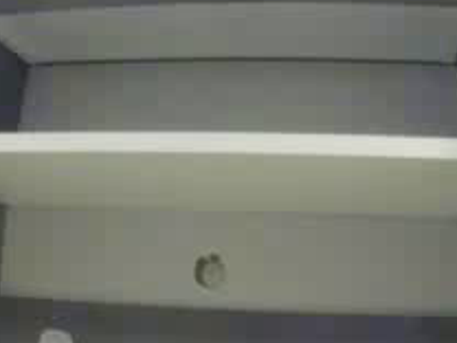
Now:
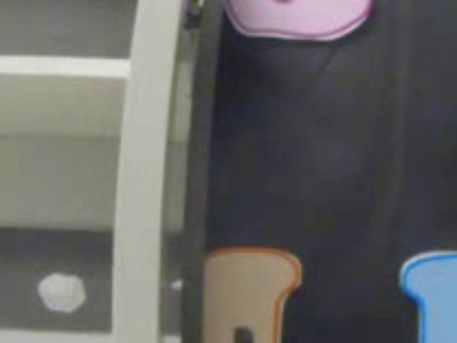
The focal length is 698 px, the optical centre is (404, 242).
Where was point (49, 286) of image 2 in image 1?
out of view
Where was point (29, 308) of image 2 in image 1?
out of view
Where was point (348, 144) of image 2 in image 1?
out of view
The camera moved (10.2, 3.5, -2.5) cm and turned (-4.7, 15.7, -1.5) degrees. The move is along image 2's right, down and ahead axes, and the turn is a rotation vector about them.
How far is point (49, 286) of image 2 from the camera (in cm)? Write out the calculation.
In image 1: out of view, so can't triangulate
Depth by eye ≈ 69.3 cm
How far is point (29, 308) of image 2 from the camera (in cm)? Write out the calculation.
In image 1: out of view, so can't triangulate
Depth by eye ≈ 68.5 cm
